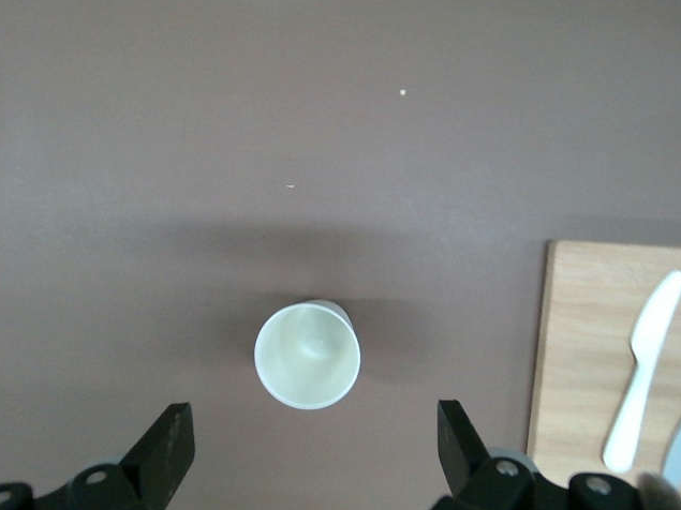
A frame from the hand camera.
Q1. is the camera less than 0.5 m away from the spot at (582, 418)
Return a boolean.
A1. true

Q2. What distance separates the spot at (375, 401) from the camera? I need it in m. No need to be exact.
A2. 0.38 m

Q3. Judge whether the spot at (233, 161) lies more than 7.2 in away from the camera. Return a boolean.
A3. true

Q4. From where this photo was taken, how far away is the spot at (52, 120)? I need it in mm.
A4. 384 mm

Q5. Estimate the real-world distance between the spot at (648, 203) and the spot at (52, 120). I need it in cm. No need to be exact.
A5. 54 cm

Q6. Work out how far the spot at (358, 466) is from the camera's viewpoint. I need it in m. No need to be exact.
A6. 0.38 m

